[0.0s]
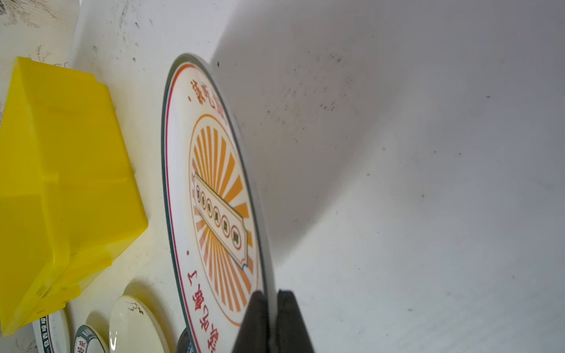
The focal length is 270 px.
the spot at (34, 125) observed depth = 0.256 m
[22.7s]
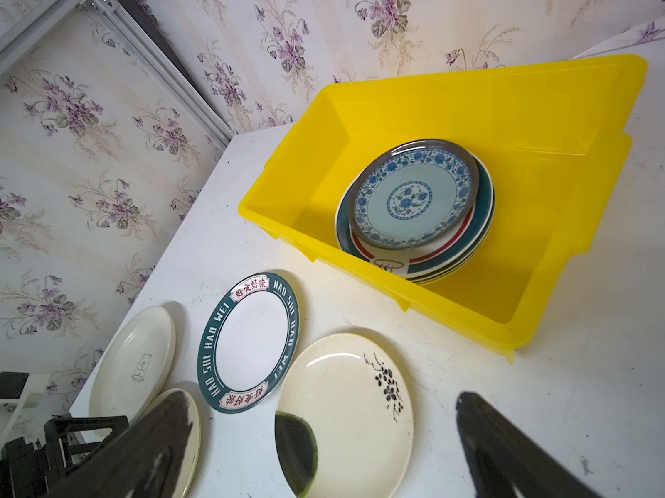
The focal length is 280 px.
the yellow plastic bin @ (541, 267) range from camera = 0.188 m
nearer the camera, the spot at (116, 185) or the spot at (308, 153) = The spot at (308, 153)
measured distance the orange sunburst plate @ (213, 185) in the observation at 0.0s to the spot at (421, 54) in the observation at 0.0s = 0.138 m
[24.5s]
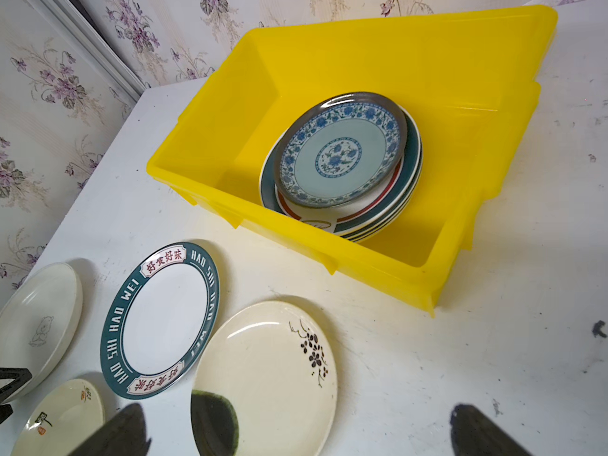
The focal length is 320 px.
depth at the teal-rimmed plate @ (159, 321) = 0.391 m
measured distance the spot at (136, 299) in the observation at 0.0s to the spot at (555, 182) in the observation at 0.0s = 0.384 m
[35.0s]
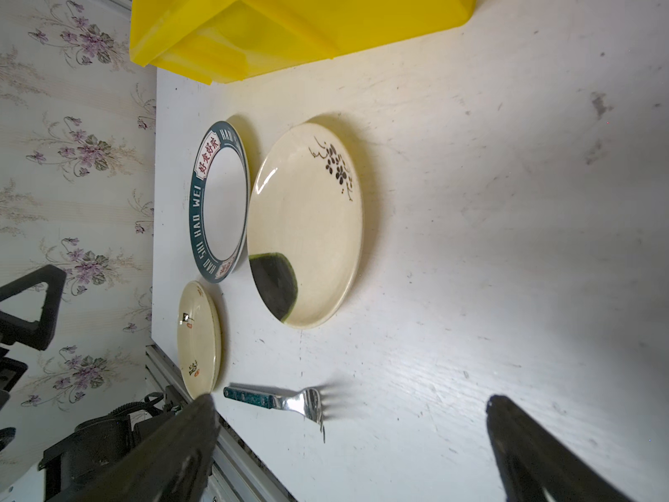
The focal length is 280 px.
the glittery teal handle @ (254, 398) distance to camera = 0.292 m
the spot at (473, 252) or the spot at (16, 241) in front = The spot at (473, 252)
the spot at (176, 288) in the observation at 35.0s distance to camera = 0.524 m
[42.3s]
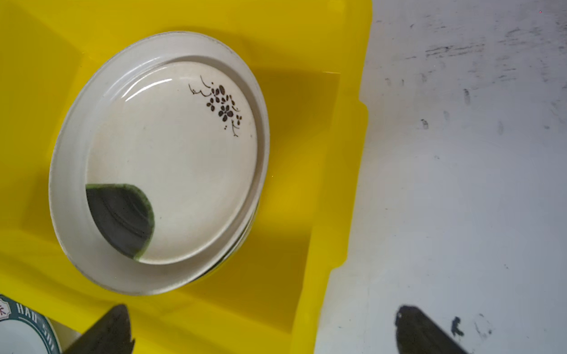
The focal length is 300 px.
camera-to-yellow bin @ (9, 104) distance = 0.303 m
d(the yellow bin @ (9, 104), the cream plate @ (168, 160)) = 0.213 m
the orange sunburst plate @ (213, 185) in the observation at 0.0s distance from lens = 0.161 m
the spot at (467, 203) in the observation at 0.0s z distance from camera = 0.143 m
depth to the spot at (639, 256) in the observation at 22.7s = 0.247 m
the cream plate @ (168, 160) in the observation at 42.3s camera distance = 0.255 m
